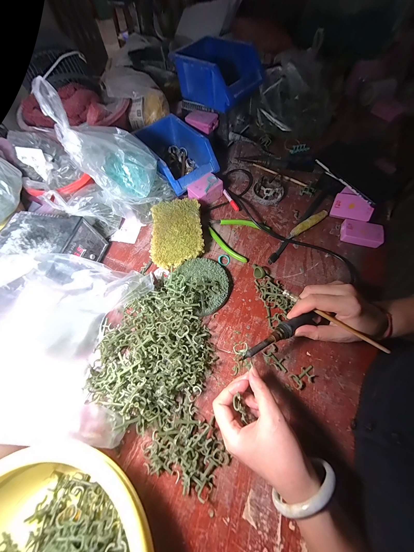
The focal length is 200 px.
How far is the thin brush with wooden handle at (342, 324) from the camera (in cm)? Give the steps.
Endpoints: (282, 292), (389, 351)
Real span ≈ 16.7 cm
Span in the image = sqrt((389 - 282)^2 + (351 - 292)^2) = 122 px
Depth = focal length * real span / span in the image = 200 * 16.7 / 122 = 27.4 cm
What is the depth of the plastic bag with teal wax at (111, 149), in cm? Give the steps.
Endpoints: (33, 80), (150, 220)
Real span ≈ 31.5 cm
Span in the image = sqrt((150 - 33)^2 + (220 - 80)^2) = 182 px
Depth = focal length * real span / span in the image = 200 * 31.5 / 182 = 34.6 cm
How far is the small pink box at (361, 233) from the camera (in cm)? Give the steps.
Endpoints: (340, 230), (384, 237)
Real span ≈ 8.8 cm
Span in the image = sqrt((384 - 340)^2 + (237 - 230)^2) = 45 px
Depth = focal length * real span / span in the image = 200 * 8.8 / 45 = 39.1 cm
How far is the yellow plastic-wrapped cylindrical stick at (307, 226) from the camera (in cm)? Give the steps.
Endpoints: (287, 237), (327, 212)
Real span ≈ 9.9 cm
Span in the image = sqrt((327 - 287)^2 + (237 - 212)^2) = 47 px
Depth = focal length * real span / span in the image = 200 * 9.9 / 47 = 42.1 cm
